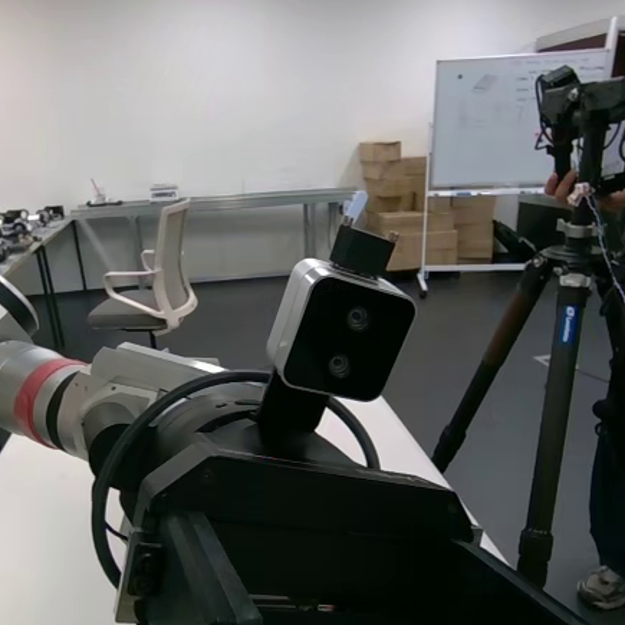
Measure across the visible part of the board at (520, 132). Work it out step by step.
True size: about 88.0 cm
Edges: (520, 55), (520, 188)
Size in pixels = 188 - 55 = 133 px
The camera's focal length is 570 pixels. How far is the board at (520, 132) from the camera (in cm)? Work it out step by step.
Distance = focal length * true size / size in pixels = 570 * 88.0 / 133 = 377.1 cm
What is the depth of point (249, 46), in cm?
437.2
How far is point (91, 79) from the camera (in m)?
4.236
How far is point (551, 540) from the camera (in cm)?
93.3
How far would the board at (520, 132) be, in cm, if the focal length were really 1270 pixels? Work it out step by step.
Distance = focal length * true size / size in pixels = 1270 * 88.0 / 133 = 840.3 cm
